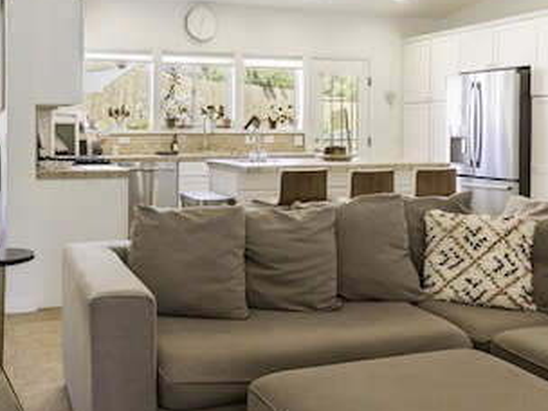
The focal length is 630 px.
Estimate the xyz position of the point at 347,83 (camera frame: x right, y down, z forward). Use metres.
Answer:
(0.87, -1.51, 7.83)

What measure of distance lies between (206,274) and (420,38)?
615cm

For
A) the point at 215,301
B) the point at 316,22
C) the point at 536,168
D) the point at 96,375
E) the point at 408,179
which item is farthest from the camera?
the point at 316,22

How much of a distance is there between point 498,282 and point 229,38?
201 inches

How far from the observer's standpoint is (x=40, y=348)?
3263mm

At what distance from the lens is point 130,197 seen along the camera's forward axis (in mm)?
4410

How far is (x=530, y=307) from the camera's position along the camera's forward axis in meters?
2.77

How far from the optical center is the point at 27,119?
12.4 feet

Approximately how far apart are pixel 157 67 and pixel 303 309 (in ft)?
16.1

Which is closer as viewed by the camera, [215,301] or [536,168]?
[215,301]

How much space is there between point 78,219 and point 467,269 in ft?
8.15

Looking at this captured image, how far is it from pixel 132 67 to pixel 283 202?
3.25m

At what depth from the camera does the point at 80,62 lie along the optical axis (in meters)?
4.18

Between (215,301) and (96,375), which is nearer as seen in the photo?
(96,375)

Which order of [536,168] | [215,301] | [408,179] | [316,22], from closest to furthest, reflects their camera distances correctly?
[215,301] < [408,179] < [536,168] < [316,22]

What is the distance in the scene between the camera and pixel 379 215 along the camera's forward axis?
112 inches

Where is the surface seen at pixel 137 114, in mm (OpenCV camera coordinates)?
(-1545, -1032, 6919)

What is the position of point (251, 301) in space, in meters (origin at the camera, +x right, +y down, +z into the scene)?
(-0.10, 0.39, 2.59)

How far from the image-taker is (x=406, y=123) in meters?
8.06

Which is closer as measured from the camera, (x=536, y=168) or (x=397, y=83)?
(x=536, y=168)

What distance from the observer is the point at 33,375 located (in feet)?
9.55

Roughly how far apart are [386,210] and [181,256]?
0.97 metres

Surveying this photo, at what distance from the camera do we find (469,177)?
6772 mm
